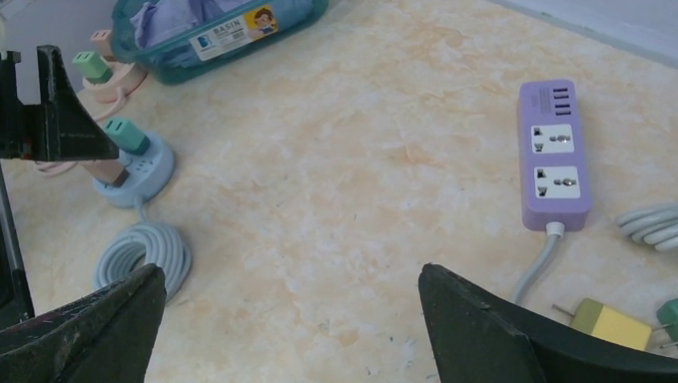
Tell me the distance from the viewpoint to the spot at <194, 36>.

0.603 m

Estimate the camera's range to the spot at <483, 135>.

0.476 m

Estimate how far the spot at <504, 331> lies from the spot at <670, 152> in the physical scene.

0.423 m

